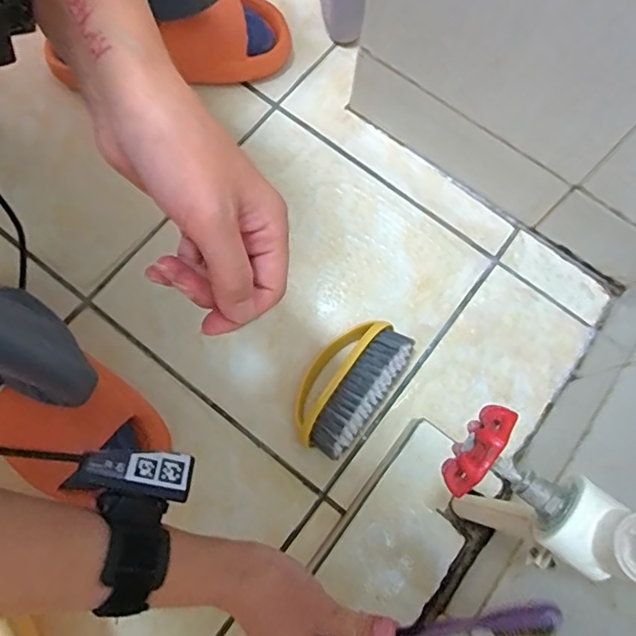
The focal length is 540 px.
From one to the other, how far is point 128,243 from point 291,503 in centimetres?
32.1

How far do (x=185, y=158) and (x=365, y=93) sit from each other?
1.461 feet

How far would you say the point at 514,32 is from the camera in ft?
1.367

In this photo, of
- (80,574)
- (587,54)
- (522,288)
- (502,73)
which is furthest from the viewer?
(522,288)

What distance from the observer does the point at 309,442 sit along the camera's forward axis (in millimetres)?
497

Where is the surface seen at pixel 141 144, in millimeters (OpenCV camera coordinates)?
(-75, -74, 229)

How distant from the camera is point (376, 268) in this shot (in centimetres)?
58.2

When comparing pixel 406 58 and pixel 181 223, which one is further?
pixel 406 58

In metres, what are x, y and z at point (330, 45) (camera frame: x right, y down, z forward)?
(0.015, -0.336, 0.663)

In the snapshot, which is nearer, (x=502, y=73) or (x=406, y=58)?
(x=502, y=73)

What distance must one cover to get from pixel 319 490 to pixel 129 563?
0.767 ft

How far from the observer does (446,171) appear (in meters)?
0.613

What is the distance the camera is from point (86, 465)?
33.5 centimetres

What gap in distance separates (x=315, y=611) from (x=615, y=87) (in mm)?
427

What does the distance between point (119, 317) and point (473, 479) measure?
42.5 cm

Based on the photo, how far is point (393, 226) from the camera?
0.596 m

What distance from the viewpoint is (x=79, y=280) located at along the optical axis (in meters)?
0.566

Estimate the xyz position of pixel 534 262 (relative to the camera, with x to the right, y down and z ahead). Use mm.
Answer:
(237, -61, 591)

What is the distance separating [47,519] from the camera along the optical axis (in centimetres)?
29.8

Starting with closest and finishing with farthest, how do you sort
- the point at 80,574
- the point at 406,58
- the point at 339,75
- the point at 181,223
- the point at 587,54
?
1. the point at 181,223
2. the point at 80,574
3. the point at 587,54
4. the point at 406,58
5. the point at 339,75

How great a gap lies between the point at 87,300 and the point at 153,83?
0.379m

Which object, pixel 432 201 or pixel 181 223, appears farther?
pixel 432 201

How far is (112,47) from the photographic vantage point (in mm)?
226
